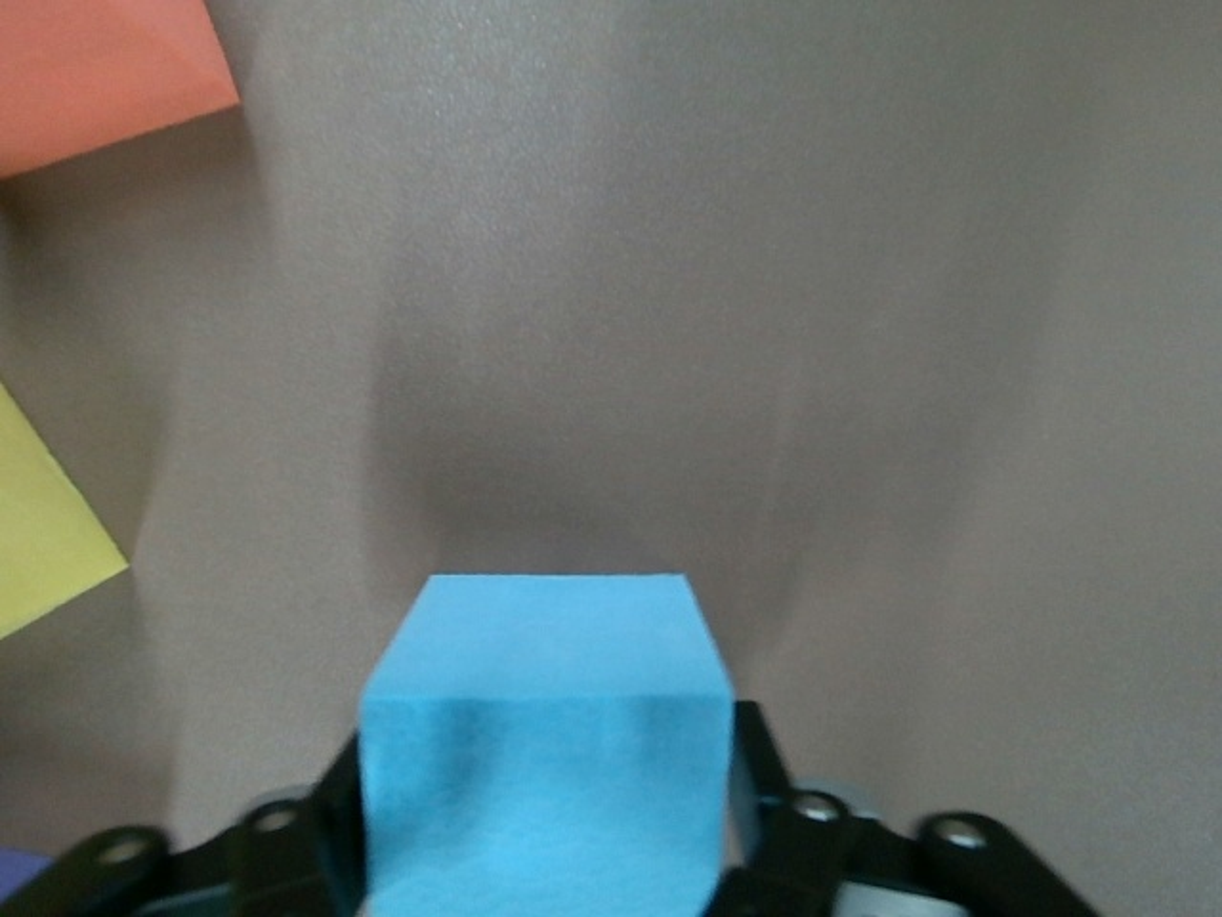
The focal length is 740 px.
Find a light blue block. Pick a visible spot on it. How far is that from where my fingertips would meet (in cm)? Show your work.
Where the fingertips would meet: at (566, 731), depth ≈ 16.4 cm
Light blue block: at (545, 715), depth ≈ 11.4 cm
Forward = object depth - fingertip depth = 11.4 - 16.4 = -5.0 cm
Right of the fingertips ≈ 0.0 cm
Down from the fingertips ≈ -2.0 cm
Distance = √(forward² + right² + down²) = √((-5.0)² + 0.0² + (-2.0)²) = 5.4 cm
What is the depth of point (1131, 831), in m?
0.19
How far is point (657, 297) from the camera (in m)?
0.16
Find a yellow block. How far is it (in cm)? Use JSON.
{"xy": [58, 553], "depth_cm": 15.1}
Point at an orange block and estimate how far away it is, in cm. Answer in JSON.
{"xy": [96, 71], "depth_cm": 12.5}
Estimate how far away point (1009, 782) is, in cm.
18.7
